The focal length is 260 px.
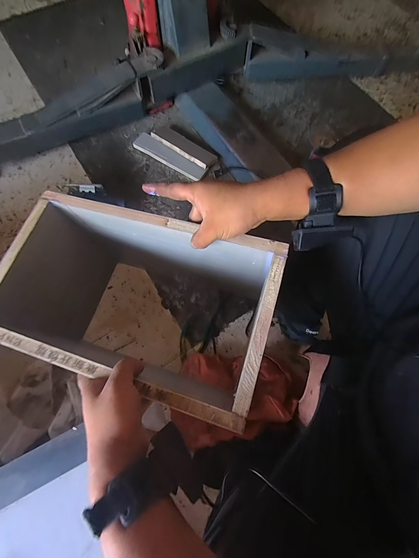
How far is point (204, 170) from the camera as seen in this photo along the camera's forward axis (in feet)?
2.919

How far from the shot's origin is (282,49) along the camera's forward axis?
0.949 m

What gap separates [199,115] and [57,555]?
3.879ft

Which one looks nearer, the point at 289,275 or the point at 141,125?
the point at 289,275

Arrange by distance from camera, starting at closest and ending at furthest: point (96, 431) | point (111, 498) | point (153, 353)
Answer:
point (111, 498), point (96, 431), point (153, 353)

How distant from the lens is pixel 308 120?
998 millimetres

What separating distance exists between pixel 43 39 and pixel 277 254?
1450 millimetres

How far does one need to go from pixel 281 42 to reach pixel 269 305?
1.087m

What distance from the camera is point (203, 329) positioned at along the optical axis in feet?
2.484

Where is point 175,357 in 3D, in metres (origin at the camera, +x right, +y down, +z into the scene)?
(-0.095, 0.219, 0.718)

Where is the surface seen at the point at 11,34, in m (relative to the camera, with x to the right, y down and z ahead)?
(-0.827, -1.025, 1.083)

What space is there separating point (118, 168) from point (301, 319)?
30.98 inches

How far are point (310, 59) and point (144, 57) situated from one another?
2.047 feet

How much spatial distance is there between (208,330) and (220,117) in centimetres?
75.1

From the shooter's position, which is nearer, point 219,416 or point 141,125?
point 219,416

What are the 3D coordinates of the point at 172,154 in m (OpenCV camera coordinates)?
(-0.128, -0.433, 0.902)

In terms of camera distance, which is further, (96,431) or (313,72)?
(313,72)

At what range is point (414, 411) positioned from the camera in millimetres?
266

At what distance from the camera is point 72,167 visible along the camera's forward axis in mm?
915

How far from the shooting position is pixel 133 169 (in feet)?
3.017

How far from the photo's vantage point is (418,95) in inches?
40.64

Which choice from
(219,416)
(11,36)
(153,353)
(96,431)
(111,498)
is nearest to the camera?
(111,498)

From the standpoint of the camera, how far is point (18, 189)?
2.877 feet
